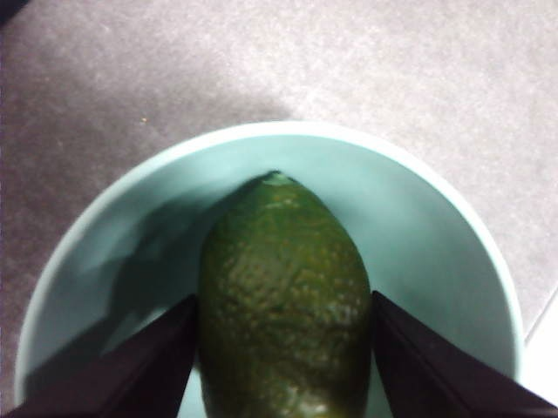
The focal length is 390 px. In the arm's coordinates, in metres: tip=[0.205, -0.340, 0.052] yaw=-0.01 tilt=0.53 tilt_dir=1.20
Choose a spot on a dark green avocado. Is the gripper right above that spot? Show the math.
Dark green avocado: at (283, 297)
Spot straight below the gripper: (288, 304)
Error right in the image ~ -0.008 m
Error up in the image ~ 0.005 m
Image right, in the arm's axes = (cos(yaw), sin(yaw)) = (cos(-0.01), sin(-0.01)) = (1.000, -0.010)
Image up, in the arm's axes = (-sin(yaw), cos(yaw)) = (0.010, 1.000)
Move = error right * image right + error up * image up = -0.008 * (1.000, -0.010) + 0.005 * (0.010, 1.000) = (-0.008, 0.005) m
New position = tip + move = (0.205, -0.340) + (-0.008, 0.005) = (0.197, -0.335) m
Distance to move = sqrt((-0.008)**2 + 0.005**2) = 0.009 m
Lined up (within 0.02 m)? 0.009 < 0.02, so yes
